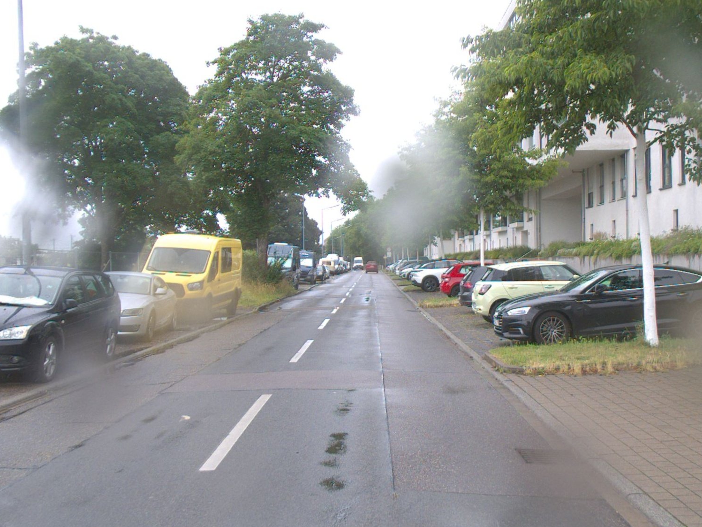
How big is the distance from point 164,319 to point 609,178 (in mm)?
30618

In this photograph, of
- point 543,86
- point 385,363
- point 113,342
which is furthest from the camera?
point 113,342

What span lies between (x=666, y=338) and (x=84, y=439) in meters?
9.18

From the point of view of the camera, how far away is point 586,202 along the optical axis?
1800 inches

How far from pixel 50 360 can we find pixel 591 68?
8168mm

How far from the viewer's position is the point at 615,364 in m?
10.6

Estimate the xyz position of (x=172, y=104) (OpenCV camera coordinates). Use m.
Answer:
(-11.61, -9.88, 50.12)

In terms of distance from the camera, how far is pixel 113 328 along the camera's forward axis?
13473 mm

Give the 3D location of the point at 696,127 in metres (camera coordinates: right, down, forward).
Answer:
(4.62, -1.73, 9.89)

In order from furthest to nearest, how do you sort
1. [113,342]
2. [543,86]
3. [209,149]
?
[209,149], [113,342], [543,86]

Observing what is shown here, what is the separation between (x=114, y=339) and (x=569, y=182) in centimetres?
4076

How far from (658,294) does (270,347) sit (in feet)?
23.7

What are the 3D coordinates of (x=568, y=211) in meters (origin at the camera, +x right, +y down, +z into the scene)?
(16.62, -3.78, 57.10)

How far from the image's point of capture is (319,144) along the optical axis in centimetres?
3600

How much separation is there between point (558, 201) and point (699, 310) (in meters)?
45.3

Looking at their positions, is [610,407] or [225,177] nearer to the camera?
[610,407]

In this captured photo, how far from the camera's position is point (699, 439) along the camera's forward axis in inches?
257

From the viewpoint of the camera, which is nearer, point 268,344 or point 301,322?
point 268,344

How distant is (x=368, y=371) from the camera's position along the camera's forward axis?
441 inches

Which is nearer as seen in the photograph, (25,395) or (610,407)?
(610,407)

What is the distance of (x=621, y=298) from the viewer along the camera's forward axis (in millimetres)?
13518

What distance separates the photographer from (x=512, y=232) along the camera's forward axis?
6673 centimetres

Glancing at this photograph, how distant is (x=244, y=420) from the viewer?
7.69 metres
